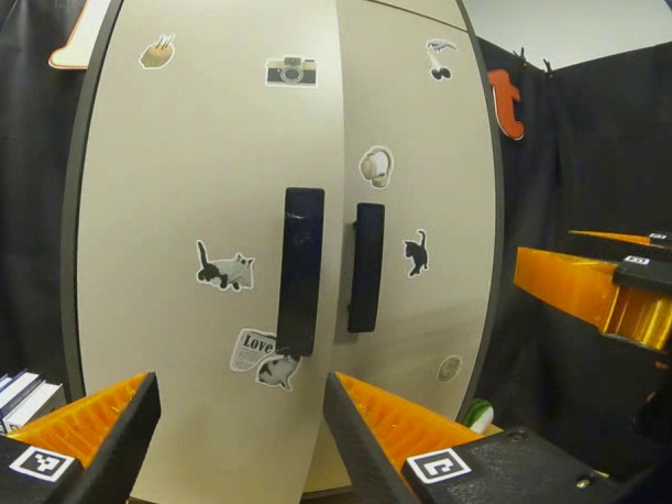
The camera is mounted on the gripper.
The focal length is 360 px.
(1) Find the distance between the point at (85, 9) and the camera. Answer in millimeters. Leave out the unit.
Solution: 461
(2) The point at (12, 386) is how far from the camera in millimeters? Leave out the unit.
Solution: 325
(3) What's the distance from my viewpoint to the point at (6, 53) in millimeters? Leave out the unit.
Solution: 392
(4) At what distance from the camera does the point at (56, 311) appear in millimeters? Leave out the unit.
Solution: 540
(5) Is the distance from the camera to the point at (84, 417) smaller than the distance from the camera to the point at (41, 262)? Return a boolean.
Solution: True
